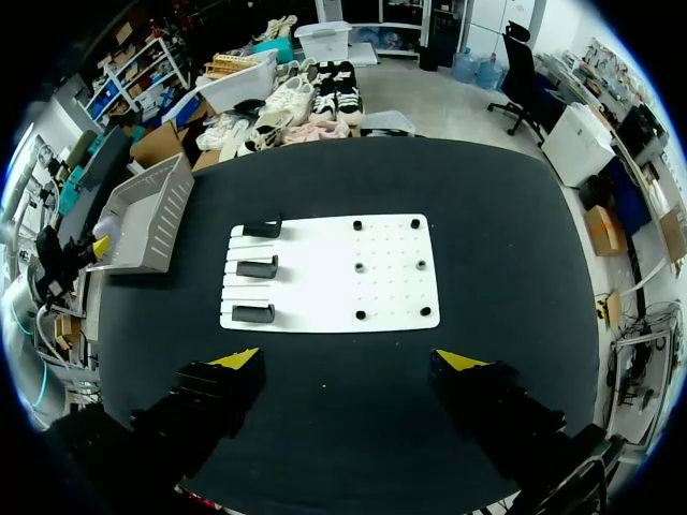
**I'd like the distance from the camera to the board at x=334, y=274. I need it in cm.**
29.3 cm.

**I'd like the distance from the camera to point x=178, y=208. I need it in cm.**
34.8 cm.

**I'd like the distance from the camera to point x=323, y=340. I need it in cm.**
27.6 cm.

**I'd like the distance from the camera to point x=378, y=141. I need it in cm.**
37.5 cm.

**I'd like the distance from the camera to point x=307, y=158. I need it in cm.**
37.2 cm.

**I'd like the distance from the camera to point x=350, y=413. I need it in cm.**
24.5 cm.

